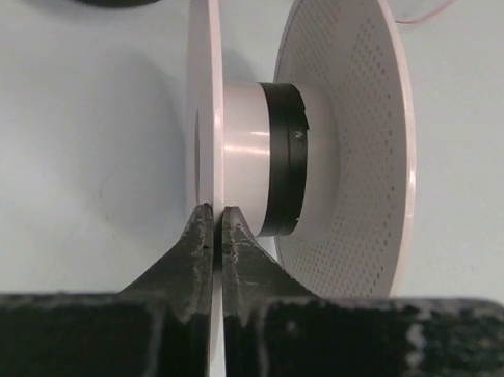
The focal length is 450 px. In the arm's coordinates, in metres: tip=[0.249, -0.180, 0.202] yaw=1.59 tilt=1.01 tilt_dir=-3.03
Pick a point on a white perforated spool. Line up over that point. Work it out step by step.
White perforated spool: at (340, 57)
Going straight down, the gripper lands at: (261, 215)
Offset right in the image ≈ 0.045 m
Offset up in the image ≈ 0.066 m
Image right, in the arm's axes = (cos(yaw), sin(yaw)) = (cos(1.59), sin(1.59)) = (-0.019, 1.000)
Image up, in the arm's axes = (-sin(yaw), cos(yaw)) = (-1.000, -0.019)
Move = offset right · image right + offset up · image up = 0.045 · (-0.019, 1.000) + 0.066 · (-1.000, -0.019) = (-0.067, 0.044) m
Goal = tip + move = (0.249, -0.180) + (-0.067, 0.044) = (0.182, -0.136) m
Length of the move = √((-0.067)² + 0.044²) = 0.080 m
Lined up before the move (within 0.02 m)? 0.080 ≥ 0.02, so no
